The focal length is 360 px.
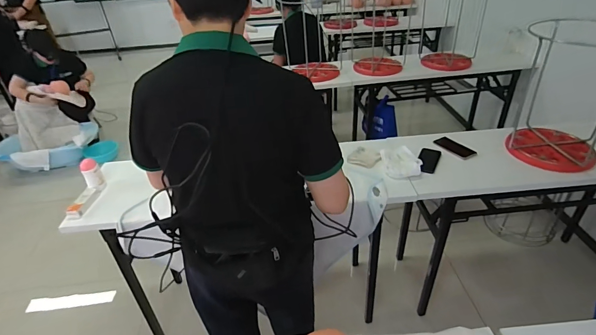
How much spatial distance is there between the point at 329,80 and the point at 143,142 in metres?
1.665

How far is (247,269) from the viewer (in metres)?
0.832

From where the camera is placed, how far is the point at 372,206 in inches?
47.69

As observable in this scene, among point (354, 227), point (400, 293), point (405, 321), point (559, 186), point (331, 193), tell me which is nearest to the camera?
point (331, 193)

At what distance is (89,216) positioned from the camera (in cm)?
121.8

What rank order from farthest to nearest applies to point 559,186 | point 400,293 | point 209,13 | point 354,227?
point 400,293 → point 559,186 → point 354,227 → point 209,13

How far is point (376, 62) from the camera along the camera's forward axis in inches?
94.85

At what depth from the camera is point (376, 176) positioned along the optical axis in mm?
1296

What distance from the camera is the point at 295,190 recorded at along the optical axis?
84.7 cm

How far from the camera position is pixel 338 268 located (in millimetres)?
1997

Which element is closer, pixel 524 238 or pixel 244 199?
pixel 244 199

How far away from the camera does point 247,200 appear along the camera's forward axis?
77.8 cm

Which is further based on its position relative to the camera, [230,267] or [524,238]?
[524,238]

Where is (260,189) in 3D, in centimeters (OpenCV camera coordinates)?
(-8.4, 5.1, 78.9)

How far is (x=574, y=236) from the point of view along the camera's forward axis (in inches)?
86.03

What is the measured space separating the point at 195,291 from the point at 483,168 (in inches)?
48.58

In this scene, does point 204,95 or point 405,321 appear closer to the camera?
point 204,95

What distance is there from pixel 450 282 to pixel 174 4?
71.42 inches

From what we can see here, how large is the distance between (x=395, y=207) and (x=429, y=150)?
2.336ft

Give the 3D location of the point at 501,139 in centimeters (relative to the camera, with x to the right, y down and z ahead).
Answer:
(83.1, -11.4, 143.8)

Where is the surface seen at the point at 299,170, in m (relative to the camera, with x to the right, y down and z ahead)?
(0.003, 0.009, 0.827)

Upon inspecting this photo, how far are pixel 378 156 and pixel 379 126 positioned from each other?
3.474 feet

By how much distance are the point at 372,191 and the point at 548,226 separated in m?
1.756
